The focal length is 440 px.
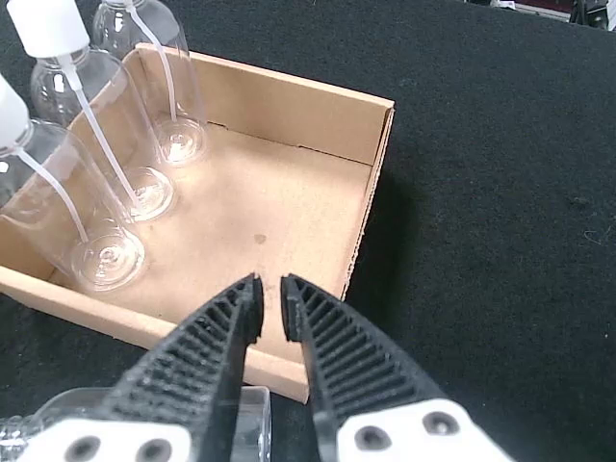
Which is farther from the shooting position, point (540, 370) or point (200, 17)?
point (200, 17)

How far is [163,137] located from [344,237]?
4.92 inches

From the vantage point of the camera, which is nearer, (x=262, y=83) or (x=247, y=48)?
(x=262, y=83)

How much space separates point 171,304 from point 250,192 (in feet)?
0.253

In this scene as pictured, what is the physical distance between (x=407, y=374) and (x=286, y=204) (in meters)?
0.169

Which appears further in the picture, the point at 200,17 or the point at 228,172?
the point at 200,17

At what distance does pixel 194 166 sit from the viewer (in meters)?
0.266

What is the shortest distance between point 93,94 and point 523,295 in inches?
8.85

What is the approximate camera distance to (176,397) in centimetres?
8.6

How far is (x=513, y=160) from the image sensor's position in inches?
10.73

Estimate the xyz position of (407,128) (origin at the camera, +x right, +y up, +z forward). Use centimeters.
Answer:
(6.8, 6.3, 28.5)

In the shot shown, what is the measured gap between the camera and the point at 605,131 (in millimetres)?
284

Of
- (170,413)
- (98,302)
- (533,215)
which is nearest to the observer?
(170,413)

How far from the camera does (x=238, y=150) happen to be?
271 millimetres

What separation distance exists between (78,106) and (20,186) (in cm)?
4.0

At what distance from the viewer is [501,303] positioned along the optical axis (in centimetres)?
22.7

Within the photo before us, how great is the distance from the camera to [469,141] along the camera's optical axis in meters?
0.280

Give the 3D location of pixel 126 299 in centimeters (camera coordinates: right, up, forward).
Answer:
(-9.0, -3.8, 22.4)

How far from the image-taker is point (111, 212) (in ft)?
0.789

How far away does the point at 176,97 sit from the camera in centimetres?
24.8

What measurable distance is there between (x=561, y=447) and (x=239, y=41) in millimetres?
313

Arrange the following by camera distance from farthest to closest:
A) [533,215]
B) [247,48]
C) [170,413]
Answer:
[247,48] > [533,215] > [170,413]

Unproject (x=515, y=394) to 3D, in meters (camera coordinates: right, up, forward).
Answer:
(0.099, -0.079, 0.205)
